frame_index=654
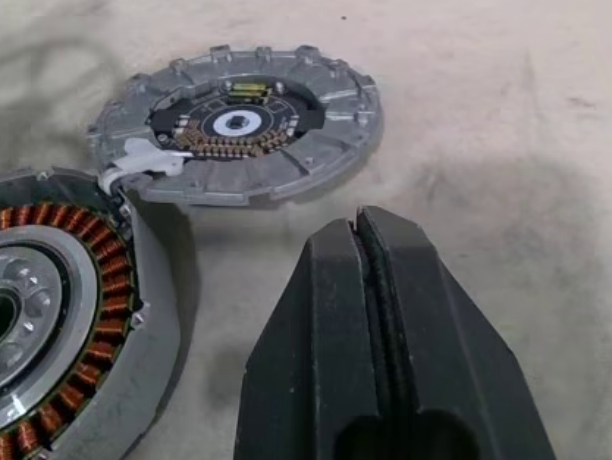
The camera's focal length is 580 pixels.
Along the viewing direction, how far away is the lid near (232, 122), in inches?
7.2 in
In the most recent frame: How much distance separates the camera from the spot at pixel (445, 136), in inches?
7.3 in
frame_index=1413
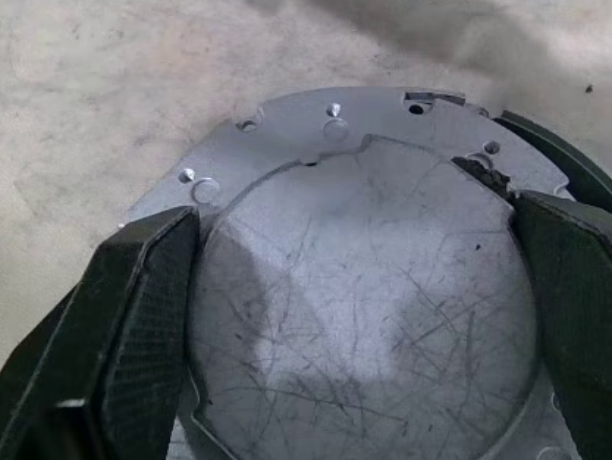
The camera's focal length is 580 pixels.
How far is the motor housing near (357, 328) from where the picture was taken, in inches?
3.7 in
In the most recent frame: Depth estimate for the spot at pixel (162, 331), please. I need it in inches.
3.2 in
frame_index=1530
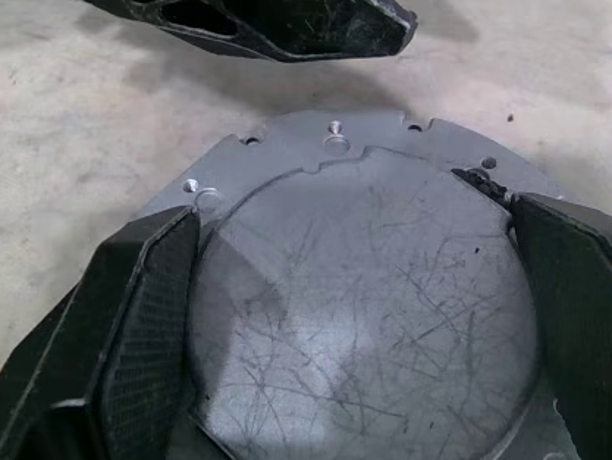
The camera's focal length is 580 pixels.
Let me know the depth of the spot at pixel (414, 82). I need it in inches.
6.6 in
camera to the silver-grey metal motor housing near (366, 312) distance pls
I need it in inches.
3.7 in
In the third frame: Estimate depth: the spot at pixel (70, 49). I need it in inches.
7.0 in
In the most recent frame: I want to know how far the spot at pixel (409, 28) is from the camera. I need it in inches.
3.1 in
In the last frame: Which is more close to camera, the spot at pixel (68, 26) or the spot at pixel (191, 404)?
The spot at pixel (191, 404)
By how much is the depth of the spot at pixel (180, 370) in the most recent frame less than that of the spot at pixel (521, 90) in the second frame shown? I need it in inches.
2.2 in
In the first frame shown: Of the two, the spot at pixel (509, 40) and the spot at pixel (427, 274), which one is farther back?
The spot at pixel (509, 40)
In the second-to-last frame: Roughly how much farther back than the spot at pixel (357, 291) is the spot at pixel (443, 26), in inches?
2.4 in
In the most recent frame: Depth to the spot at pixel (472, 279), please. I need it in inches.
3.8 in
